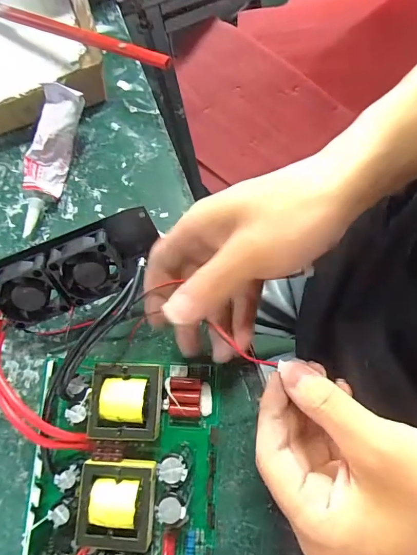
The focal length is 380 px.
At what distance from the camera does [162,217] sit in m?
0.304

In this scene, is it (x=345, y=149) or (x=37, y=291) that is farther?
(x=37, y=291)

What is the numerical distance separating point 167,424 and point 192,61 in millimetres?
815

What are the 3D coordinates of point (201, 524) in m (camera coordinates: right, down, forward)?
(-0.005, 0.163, 0.252)

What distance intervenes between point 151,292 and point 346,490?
0.154 metres

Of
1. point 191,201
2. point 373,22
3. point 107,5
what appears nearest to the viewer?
point 191,201

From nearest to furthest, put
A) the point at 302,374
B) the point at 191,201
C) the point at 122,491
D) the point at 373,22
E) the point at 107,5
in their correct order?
the point at 302,374, the point at 122,491, the point at 191,201, the point at 107,5, the point at 373,22

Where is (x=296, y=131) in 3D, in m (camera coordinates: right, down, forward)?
(0.186, -0.311, 0.812)

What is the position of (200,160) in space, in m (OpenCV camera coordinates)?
(-0.018, -0.251, 0.821)

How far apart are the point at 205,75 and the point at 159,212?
2.181 feet

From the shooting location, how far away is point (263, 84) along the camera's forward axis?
828mm

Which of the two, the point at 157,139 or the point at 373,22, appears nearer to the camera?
the point at 157,139

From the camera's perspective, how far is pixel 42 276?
0.788 ft

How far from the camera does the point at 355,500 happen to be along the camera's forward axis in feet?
0.587

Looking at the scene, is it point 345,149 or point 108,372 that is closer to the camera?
point 345,149

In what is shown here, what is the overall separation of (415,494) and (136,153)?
0.290 meters

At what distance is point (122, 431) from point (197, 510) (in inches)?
2.94

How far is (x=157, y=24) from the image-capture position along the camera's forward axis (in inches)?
15.77

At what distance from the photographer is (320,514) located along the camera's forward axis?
0.179 meters

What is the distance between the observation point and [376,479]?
0.173 m

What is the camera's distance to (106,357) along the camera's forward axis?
0.922 ft

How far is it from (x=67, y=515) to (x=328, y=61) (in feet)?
2.827

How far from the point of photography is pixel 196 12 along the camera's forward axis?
1.315 ft
